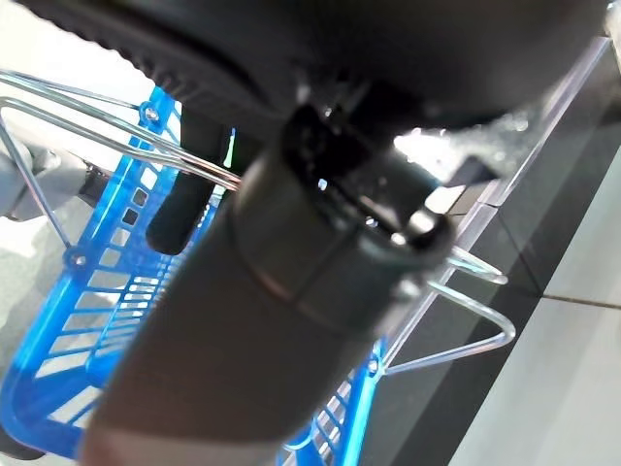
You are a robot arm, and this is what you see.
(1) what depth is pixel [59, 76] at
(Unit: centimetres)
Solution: 43.7 centimetres
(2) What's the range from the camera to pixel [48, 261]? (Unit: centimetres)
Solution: 40.4 centimetres
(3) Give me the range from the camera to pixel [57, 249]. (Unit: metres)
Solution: 0.410 metres
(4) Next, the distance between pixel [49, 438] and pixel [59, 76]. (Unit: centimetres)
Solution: 50.8 centimetres
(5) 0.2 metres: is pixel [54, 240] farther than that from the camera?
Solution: yes
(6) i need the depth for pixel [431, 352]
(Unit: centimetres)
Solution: 55.5 centimetres
